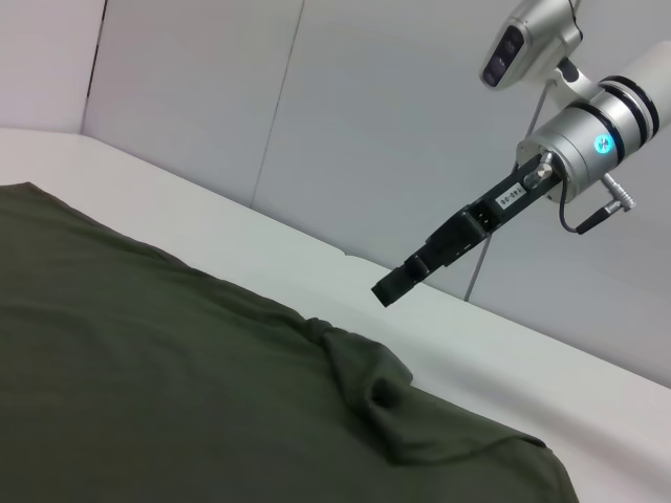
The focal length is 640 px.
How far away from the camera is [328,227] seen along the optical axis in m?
0.978

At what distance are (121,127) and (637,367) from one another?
898 mm

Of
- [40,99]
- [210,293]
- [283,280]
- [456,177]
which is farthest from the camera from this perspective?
[40,99]

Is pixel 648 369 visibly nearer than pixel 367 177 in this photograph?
Yes

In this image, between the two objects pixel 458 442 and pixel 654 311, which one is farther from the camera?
pixel 654 311

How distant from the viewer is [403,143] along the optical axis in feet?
2.984

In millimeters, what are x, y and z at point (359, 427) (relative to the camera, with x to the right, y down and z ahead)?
(22, 123, 461)

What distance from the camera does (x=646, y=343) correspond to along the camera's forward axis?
79.4 centimetres

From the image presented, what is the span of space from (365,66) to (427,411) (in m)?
0.583

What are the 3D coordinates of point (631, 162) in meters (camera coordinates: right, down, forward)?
(0.367, -0.113, 0.782)

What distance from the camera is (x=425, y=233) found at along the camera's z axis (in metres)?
0.908

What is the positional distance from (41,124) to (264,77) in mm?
402

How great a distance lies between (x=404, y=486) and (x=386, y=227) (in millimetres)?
562

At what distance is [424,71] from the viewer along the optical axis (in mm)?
885

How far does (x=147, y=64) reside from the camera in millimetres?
1092

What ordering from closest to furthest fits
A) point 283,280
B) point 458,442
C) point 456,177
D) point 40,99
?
1. point 458,442
2. point 283,280
3. point 456,177
4. point 40,99

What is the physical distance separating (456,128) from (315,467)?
59.4cm

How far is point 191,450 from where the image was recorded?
0.381 metres

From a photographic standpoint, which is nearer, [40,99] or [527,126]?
[527,126]

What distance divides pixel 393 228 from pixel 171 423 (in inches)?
22.90

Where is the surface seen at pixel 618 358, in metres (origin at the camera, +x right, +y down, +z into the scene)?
(0.363, 0.129, 0.808)

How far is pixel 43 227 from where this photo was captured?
66.3 cm

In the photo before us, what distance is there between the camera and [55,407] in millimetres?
381
